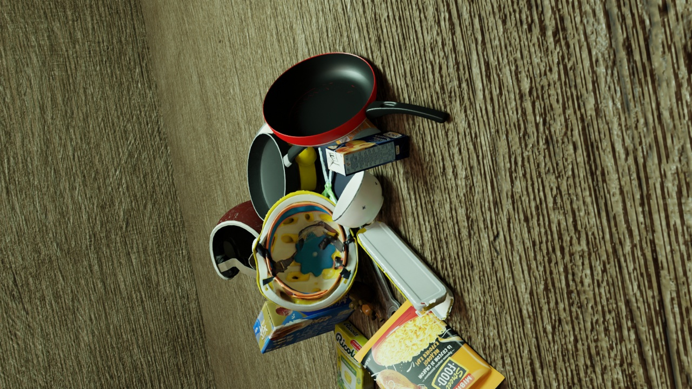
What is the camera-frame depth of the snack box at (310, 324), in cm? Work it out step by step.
Edge pixels: (253, 331), (351, 298)
Real size across the view ≈ 23.4 cm
Apparent size = √((351 − 253)² + (331 − 298)²) = 103 px
Focal length ≈ 500 px
Distance = focal length × real size / apparent size = 500 × 23.4 / 103 = 113.6 cm
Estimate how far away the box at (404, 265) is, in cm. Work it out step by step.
Edge pixels: (365, 226), (447, 316)
Real size across the view ≈ 21.2 cm
Apparent size = √((447 − 365)² + (316 − 226)²) = 122 px
Distance = focal length × real size / apparent size = 500 × 21.2 / 122 = 86.9 cm
